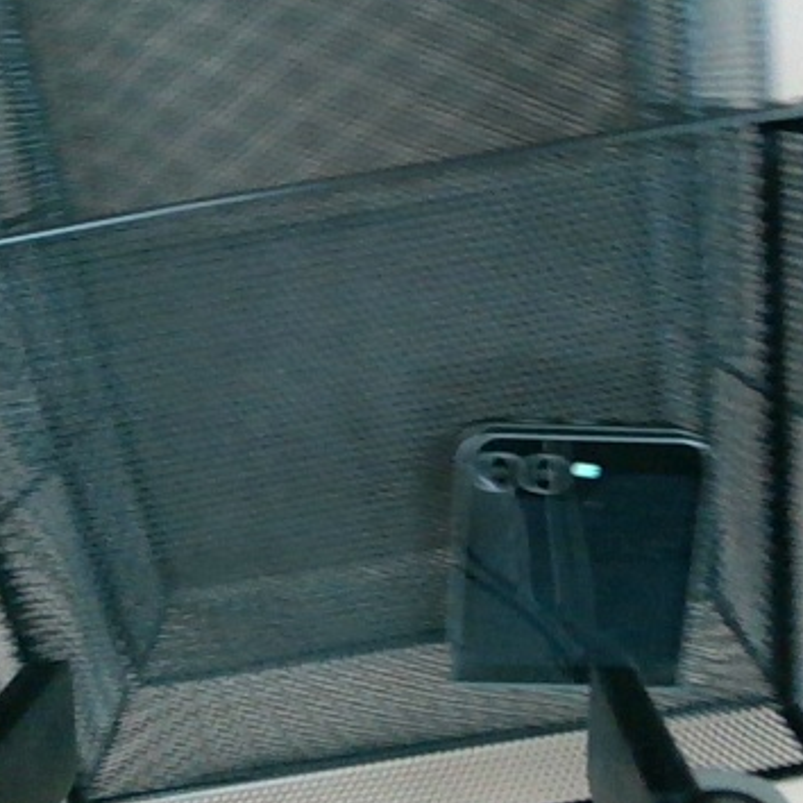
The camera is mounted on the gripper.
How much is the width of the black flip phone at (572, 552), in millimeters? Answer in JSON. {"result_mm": 71}
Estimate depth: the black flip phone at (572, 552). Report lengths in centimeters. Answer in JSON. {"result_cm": 25.6}
